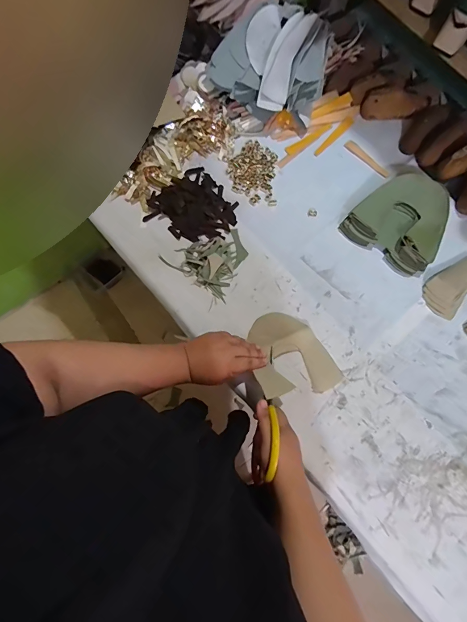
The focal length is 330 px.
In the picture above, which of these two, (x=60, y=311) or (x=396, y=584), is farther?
(x=60, y=311)

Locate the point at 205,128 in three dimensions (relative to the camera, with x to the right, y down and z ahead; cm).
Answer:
(-6.0, -38.9, 71.0)

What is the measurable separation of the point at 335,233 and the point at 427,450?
41.8 centimetres

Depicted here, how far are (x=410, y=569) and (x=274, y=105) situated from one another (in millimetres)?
839

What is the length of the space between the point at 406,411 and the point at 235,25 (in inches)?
31.32

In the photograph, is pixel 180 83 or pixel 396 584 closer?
pixel 396 584

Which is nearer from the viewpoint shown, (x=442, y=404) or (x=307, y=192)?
(x=442, y=404)

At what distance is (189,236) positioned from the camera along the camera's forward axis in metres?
0.66

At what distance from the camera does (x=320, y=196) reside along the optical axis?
0.68 metres

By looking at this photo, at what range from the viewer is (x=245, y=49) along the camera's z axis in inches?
26.00

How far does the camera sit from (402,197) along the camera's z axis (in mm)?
642

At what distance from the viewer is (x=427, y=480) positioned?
21.53 inches

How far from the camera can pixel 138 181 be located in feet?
2.19

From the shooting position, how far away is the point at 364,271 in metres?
0.64

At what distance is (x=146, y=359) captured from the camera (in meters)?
0.46

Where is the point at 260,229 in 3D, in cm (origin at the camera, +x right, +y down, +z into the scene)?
(5.4, -16.2, 66.2)

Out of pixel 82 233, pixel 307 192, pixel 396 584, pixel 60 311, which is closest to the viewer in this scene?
pixel 396 584

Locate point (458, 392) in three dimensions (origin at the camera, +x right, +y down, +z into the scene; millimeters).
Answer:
(388, 142, 576)

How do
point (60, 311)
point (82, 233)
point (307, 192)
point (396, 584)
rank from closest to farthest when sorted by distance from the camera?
point (396, 584), point (307, 192), point (82, 233), point (60, 311)

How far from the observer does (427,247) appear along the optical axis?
0.61 meters

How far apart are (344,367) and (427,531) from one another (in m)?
0.28

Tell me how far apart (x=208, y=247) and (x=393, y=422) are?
45.1 cm

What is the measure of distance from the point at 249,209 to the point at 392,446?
1.661ft
